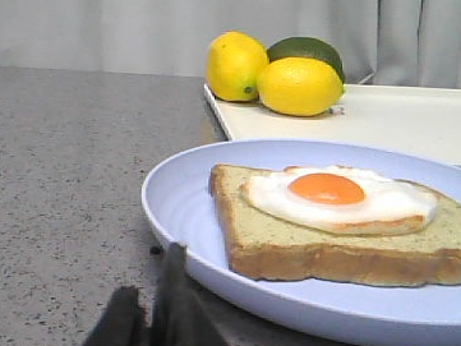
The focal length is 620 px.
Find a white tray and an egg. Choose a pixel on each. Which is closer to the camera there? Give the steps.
White tray: at (450, 127), depth: about 61.3 cm
Egg: at (331, 199), depth: about 33.0 cm
Comparison: 33.0 < 61.3
Closer: egg
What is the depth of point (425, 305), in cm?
29.7
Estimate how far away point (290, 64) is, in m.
0.600
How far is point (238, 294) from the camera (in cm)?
26.4
